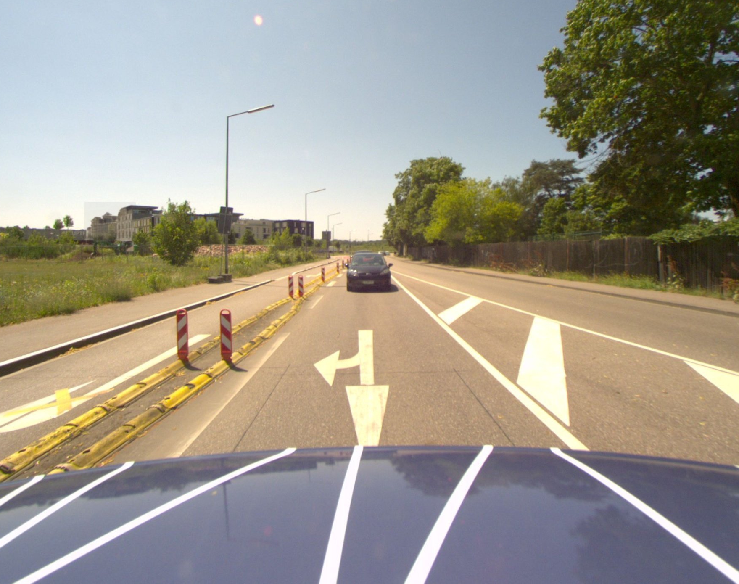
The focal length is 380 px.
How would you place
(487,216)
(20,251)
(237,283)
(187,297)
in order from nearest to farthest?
1. (187,297)
2. (237,283)
3. (487,216)
4. (20,251)

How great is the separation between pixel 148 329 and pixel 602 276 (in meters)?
18.4

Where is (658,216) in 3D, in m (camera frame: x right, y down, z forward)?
(47.13, -12.47, 62.96)

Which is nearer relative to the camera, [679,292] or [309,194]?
[679,292]

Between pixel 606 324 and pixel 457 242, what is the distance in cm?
2841

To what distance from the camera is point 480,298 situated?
13.6m

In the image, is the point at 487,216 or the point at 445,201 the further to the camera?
the point at 445,201

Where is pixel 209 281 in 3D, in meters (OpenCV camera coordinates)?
(-7.29, -0.49, 17.17)

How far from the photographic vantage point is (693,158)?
22.8 meters

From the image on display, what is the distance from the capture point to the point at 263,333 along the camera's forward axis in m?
8.05

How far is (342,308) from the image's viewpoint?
36.4 ft

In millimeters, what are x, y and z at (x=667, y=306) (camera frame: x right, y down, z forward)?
(8931, 388, 11854)

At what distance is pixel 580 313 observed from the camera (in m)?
10.9

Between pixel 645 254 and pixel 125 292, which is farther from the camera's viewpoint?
pixel 645 254

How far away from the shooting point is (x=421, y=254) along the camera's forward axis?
57.3 m

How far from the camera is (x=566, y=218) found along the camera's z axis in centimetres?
6801

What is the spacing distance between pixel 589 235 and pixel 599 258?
5218cm

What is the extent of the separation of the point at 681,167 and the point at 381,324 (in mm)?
21989

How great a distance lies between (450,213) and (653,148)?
15730 mm

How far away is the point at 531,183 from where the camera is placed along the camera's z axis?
77.1 m

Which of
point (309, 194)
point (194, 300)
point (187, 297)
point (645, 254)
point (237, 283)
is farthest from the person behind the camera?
point (309, 194)

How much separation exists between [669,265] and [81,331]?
1817 cm

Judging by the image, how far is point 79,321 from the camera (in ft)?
28.6
